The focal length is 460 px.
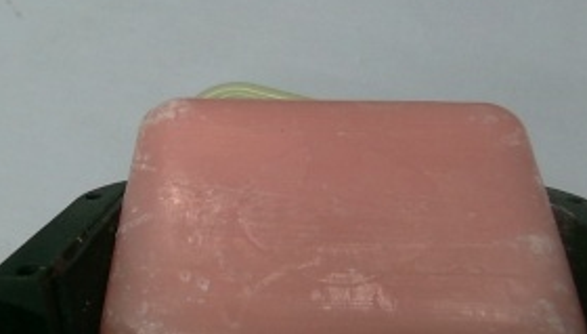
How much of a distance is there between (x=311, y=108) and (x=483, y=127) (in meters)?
0.032

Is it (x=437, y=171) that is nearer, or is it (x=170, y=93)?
(x=437, y=171)

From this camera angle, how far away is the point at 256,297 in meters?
0.067

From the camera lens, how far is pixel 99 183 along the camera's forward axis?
0.185 m

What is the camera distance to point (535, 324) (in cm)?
6.5

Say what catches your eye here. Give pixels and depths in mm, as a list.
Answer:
- pink soap bar (338,244): 72 mm

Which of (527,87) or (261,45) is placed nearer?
(527,87)

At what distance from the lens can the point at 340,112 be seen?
0.086 meters

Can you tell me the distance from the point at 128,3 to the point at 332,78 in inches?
4.68

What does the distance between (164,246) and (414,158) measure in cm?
4.5

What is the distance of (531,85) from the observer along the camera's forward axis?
19.0 cm

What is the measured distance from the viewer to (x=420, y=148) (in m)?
0.082

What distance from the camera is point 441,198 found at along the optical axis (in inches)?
3.01

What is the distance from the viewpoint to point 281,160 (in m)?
0.080

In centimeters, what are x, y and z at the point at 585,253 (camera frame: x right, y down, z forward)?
(4.9, 1.5, 7.7)

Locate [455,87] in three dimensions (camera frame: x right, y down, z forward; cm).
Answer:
(6.8, -3.3, 19.3)

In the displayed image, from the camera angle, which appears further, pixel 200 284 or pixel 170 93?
pixel 170 93
